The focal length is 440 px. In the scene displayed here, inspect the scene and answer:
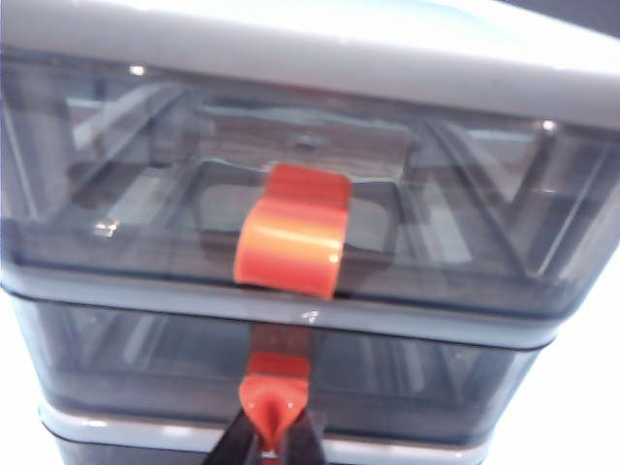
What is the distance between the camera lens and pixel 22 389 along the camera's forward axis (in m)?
0.181

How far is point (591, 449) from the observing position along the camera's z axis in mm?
197

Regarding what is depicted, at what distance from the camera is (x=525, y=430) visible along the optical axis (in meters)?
0.200

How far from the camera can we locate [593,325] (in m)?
0.271

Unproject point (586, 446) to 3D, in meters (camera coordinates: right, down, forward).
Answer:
(0.121, 0.096, 0.198)

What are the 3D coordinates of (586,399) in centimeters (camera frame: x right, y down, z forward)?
(13.4, 8.3, 22.1)

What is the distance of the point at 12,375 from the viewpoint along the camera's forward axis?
0.186 m

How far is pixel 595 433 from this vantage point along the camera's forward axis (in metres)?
0.204

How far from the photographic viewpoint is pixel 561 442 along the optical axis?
0.650 feet

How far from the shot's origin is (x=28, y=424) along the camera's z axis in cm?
16.9

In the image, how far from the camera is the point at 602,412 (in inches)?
8.48
